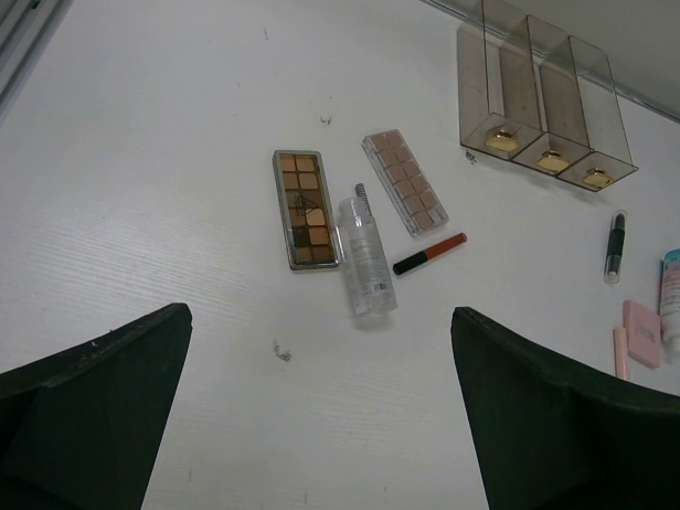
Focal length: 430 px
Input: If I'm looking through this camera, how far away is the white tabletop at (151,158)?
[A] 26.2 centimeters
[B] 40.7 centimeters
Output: B
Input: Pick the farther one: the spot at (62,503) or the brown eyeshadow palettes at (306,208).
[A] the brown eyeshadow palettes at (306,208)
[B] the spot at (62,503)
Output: A
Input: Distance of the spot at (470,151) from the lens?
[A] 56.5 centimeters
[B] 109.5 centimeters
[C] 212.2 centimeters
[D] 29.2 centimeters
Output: A
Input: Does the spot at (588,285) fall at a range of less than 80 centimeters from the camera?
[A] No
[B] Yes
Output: B
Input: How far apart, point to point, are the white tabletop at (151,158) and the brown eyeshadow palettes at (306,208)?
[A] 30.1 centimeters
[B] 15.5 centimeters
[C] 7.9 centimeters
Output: B
